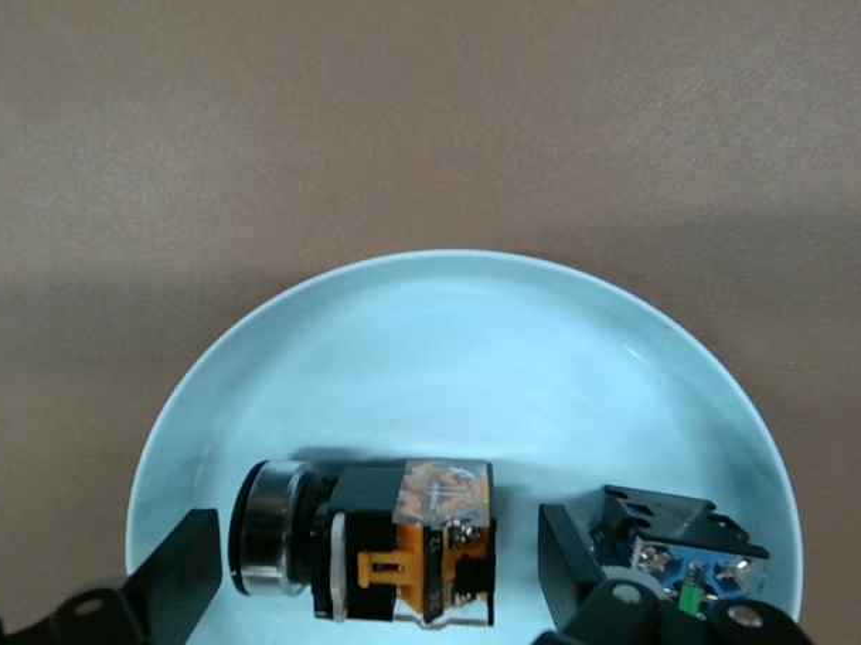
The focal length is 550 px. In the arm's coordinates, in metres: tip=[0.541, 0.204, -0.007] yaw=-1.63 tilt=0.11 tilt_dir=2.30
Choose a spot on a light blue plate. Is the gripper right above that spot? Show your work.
Light blue plate: pixel (520, 362)
Where the gripper would land: (382, 519)
Offset right in the picture ≈ 0.041 m
Offset up in the picture ≈ 0.049 m
Picture right, in the arm's axes = (cos(yaw), sin(yaw)) = (cos(-1.63), sin(-1.63)) = (-0.059, -0.998)
Picture up, in the arm's axes = (-sin(yaw), cos(yaw)) = (0.998, -0.059)
Move = offset right × picture right + offset up × picture up = 0.041 × (-0.059, -0.998) + 0.049 × (0.998, -0.059) = (0.046, -0.044) m
Target = tip + move = (0.541, 0.204) + (0.046, -0.044) = (0.587, 0.160) m
Distance to move = √(0.046² + (-0.044)²) = 0.064 m
Lined up (within 0.02 m)? 0.064 ≥ 0.02, so no
